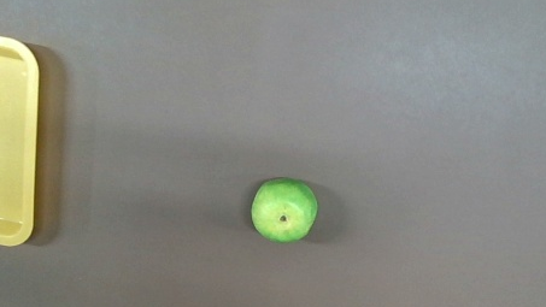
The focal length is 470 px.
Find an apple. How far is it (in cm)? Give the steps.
Pixel: (283, 211)
Opposite edges: (273, 241), (294, 179)
Size in pixels = sqrt((294 - 273)^2 + (241 - 179)^2) = 65 px
Real size ≈ 7.7 cm
Depth = focal length * real size / size in pixels = 470 * 7.7 / 65 = 55.7 cm
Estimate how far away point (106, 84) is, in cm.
58.4
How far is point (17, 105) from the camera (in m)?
0.590
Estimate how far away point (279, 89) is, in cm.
57.3
